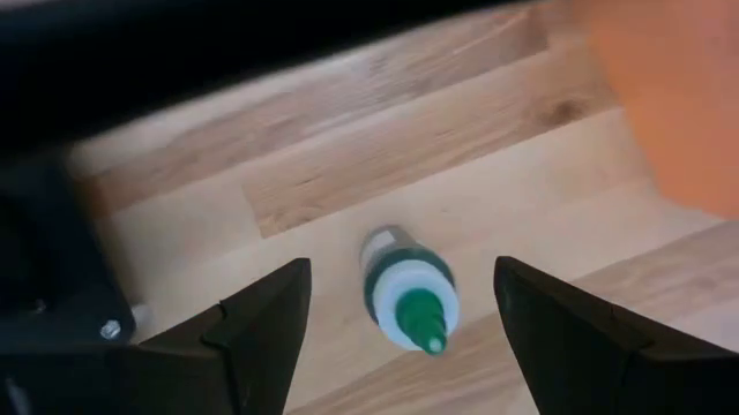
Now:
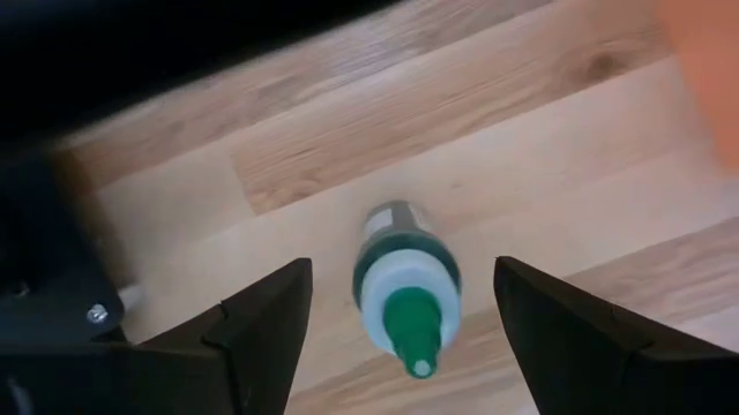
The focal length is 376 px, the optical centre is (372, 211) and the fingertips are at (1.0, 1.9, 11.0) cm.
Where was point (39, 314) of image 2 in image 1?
[55, 329]
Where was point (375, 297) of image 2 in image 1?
[389, 298]
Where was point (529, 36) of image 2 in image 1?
[504, 85]
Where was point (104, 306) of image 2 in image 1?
[118, 321]
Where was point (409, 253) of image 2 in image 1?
[412, 262]
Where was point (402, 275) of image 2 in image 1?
[409, 279]
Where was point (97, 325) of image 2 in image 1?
[110, 340]
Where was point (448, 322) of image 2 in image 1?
[451, 317]
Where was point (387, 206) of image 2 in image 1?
[385, 229]
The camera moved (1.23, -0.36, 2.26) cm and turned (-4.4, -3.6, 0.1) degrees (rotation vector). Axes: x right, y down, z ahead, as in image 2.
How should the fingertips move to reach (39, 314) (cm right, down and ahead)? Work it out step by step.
Match in image 1: (55, 329)
Lens distortion: small
Without the rotation = (55, 329) rotated by (4.4, 3.6, -0.1) degrees = (99, 294)
Parallax in x = 99 - 39 = 60 px
Pixels from centre = 99 - 372 = -273 px
Depth = (focal length × move right - pixels from centre × move ahead) / parallax = (376 × 1.23 - (-273) × 2.26) / 60 = (462.48 - (-616.98)) / 60 = 1079.46 / 60 = 18.0 cm
Right of the camera ≈ -16.1 cm
Down from the camera ≈ 5.0 cm
From the fingertips = (right, down, depth) - fingertips = (-16.1, 5.0, 18.0) - (1.0, 1.9, 11.0) = (-17.1, 3.1, 7.0) cm
Between the fingers? no
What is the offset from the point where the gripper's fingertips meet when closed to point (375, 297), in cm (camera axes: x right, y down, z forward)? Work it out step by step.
Match in image 1: (389, 298)
Lens distortion: small
Without the rotation = (389, 298) rotated by (4.4, 3.6, -0.1) degrees = (412, 268)
Parallax in x = 412 - 375 = 37 px
Pixels from centre = 412 - 372 = 40 px
Depth = (focal length × move right - pixels from centre × move ahead) / parallax = (376 × 1.23 - 40 × 2.26) / 37 = (462.48 - 90.4) / 37 = 372.08 / 37 = 10.1 cm
Right of the camera = (x - centre x) × depth / focal length = (375 - 372) × 10.1 / 376 = 0.1 cm
Down from the camera = (y - centre y) × depth / focal length = (297 - 211) × 10.1 / 376 = 2.3 cm
From the fingertips = (right, down, depth) - fingertips = (0.1, 2.3, 10.1) - (1.0, 1.9, 11.0) = (-0.9, 0.4, -0.9) cm
Between the fingers? yes
